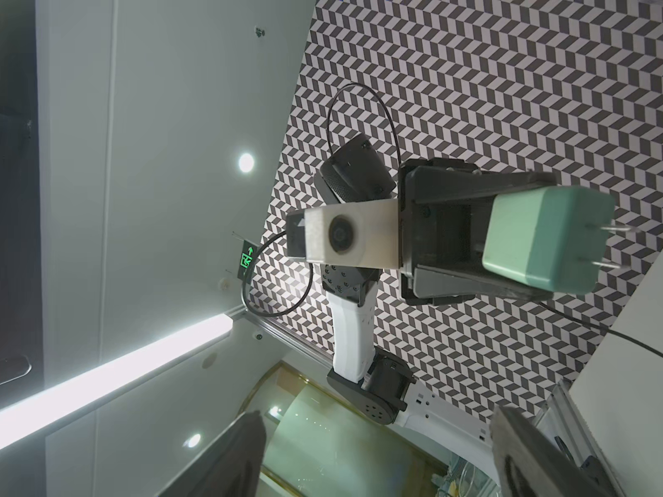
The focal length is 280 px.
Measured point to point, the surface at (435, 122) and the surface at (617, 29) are 34 centimetres apart.
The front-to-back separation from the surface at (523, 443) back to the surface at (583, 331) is 49 centimetres.
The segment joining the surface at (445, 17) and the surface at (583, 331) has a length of 71 centimetres.
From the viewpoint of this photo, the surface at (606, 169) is 50 centimetres away.
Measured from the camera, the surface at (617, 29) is 47 centimetres away.
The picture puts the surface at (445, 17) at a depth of 60 centimetres.
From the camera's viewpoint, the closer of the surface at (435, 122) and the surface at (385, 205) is the surface at (385, 205).
